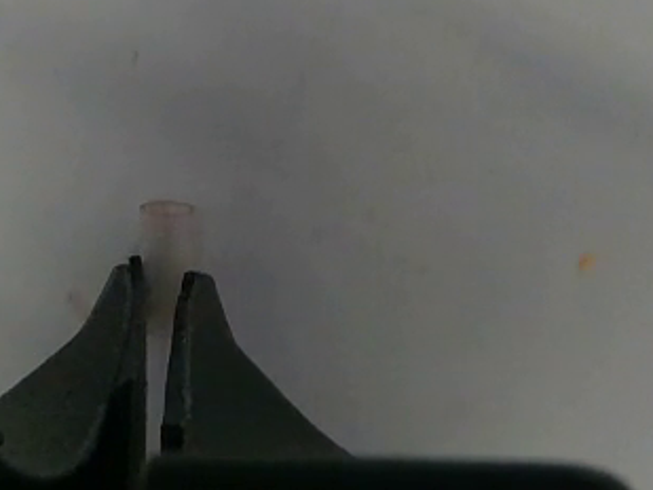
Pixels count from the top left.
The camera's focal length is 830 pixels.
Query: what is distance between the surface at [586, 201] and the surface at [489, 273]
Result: approximately 0.026 m
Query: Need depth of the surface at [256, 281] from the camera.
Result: approximately 0.160 m
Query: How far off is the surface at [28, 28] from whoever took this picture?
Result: approximately 0.131 m
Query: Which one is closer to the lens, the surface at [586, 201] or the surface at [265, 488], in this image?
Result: the surface at [265, 488]
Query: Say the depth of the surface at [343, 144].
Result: approximately 0.159 m
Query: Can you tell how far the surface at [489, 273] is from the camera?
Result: approximately 0.180 m
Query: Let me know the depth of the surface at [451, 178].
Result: approximately 0.170 m
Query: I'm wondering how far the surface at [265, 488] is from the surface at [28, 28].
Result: approximately 0.117 m
